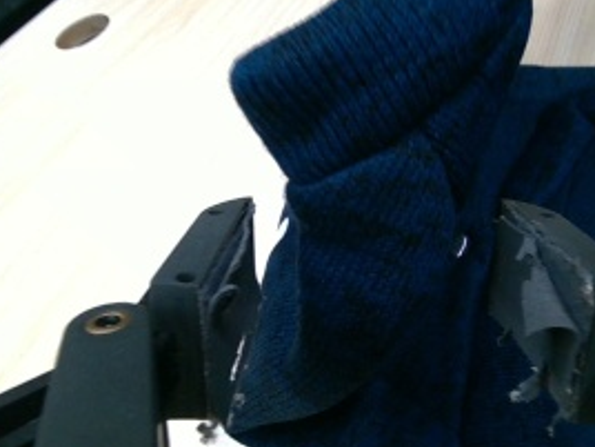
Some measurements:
Input: I want to know how far the point at (260, 265) is from the camera. (in centimetres)
Output: about 22.2 cm
Input: Say the depth of the point at (396, 114). (in centimetres)
Output: about 10.5 cm
Input: Looking at this photo, what's the depth of the point at (458, 263), in centimetres?
Output: about 18.3 cm
Input: What depth would a depth sensor at the camera report for the point at (589, 1), in centimetres?
Output: about 26.8 cm
Input: I want to know how far the point at (547, 161) is from the camera. (in centimetres)
Output: about 19.5 cm
Input: Measure the straight-line distance from the point at (327, 274) to the point at (589, 1). (in centimetres)
Output: about 26.6 cm
Input: Let me know the depth of the point at (358, 65). (in centimetres)
Output: about 10.1 cm
Input: Work out how far the point at (327, 274) is from the camera's viewpoint. (in centimetres)
Output: about 11.8 cm
